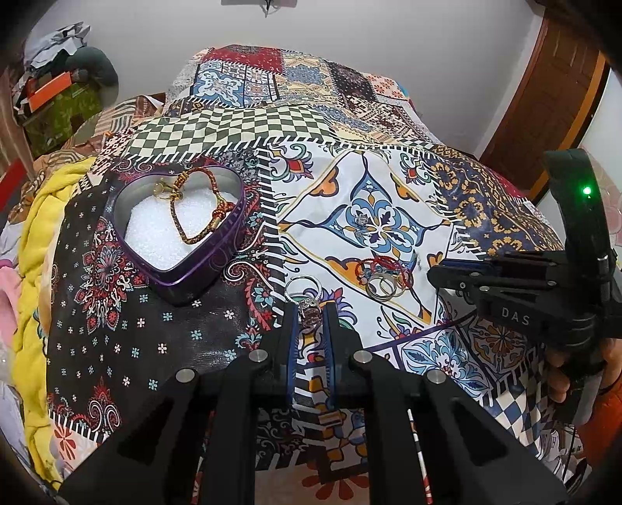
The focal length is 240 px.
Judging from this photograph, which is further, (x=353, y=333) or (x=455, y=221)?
(x=455, y=221)

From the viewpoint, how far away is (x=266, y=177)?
0.704 feet

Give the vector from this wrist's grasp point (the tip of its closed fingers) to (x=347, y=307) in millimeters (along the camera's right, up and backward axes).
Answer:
(24, -3, -24)

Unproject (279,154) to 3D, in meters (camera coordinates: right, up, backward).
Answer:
(-0.032, 0.093, -0.216)

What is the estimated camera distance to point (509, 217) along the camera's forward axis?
0.205 meters

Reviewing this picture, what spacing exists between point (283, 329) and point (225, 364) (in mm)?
48

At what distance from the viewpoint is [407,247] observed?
20.2 centimetres

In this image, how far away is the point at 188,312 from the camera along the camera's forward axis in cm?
12.6

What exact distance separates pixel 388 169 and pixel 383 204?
46mm

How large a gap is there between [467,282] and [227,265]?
0.173 meters

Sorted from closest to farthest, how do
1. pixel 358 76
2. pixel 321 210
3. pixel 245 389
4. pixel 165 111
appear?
pixel 245 389 < pixel 321 210 < pixel 165 111 < pixel 358 76

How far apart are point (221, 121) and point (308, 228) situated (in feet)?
0.645

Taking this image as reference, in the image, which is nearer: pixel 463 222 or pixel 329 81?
pixel 463 222

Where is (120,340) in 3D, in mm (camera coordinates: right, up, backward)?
(-120, -57, -106)

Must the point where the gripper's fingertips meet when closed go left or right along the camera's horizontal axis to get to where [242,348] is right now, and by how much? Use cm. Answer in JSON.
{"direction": "left", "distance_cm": 3.8}

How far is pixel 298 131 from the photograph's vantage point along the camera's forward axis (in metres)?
0.239

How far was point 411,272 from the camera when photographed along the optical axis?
0.605 feet

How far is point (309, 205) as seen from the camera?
0.658 ft

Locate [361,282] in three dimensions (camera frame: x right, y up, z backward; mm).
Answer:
(35, -23, -168)

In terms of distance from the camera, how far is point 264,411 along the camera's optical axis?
99 mm

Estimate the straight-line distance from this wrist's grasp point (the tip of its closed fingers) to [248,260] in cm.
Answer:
6.0

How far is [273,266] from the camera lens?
159mm

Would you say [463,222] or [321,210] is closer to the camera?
[321,210]

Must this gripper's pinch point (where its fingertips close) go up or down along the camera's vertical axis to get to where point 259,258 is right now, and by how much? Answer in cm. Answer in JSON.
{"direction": "up", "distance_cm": 2.9}

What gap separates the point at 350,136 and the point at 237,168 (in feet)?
0.471

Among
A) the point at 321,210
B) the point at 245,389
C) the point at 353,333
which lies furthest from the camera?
the point at 321,210

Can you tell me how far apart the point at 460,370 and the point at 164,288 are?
8.03 inches
